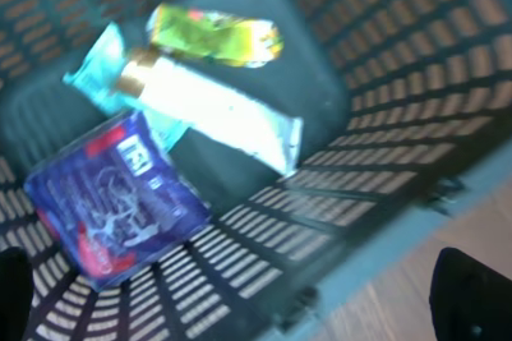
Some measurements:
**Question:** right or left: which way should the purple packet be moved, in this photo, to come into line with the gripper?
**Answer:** Right.

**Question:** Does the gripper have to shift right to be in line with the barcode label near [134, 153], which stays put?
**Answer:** No.

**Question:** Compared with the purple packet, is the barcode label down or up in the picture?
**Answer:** Up.

